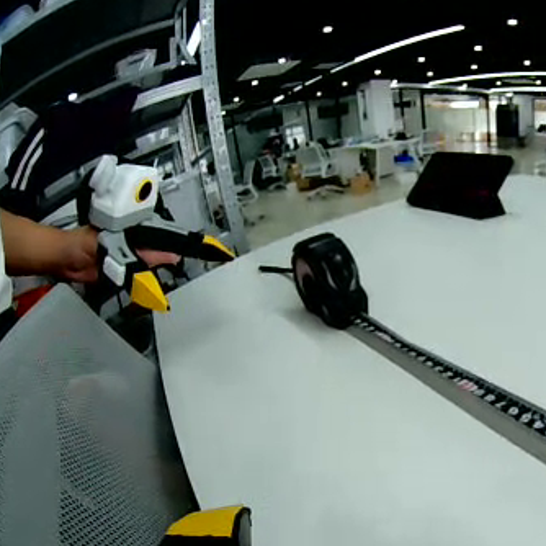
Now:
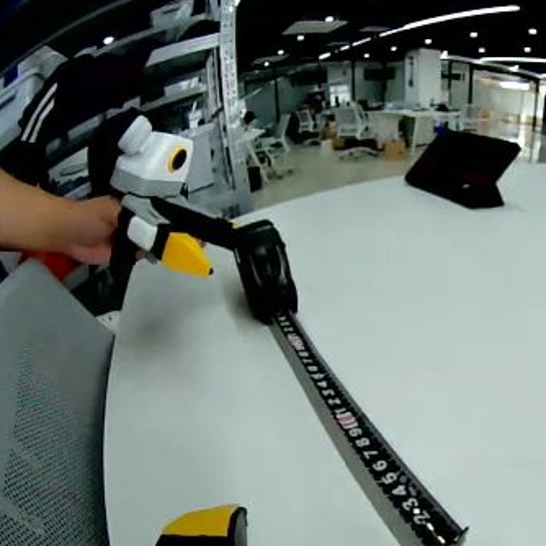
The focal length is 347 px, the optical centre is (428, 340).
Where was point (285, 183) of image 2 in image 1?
[258, 229]
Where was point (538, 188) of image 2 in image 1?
[532, 195]
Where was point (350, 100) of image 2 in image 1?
[308, 140]
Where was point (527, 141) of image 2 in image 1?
hidden
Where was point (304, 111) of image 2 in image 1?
[266, 157]
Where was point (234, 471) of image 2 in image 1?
[368, 455]
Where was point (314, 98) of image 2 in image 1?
[273, 143]
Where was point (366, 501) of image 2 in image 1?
[509, 445]
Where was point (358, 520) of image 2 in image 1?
[509, 462]
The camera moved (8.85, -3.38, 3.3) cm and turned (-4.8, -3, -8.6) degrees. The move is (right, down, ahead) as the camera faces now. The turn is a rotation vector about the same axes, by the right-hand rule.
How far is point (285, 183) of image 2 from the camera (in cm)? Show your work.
In image 1: (258, 229)
Lens distortion: too large to triangulate
Depth by eye ≈ 336.2 cm
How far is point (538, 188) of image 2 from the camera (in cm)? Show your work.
In image 1: (532, 195)
Lens distortion: too large to triangulate
Depth by eye ≈ 66.3 cm
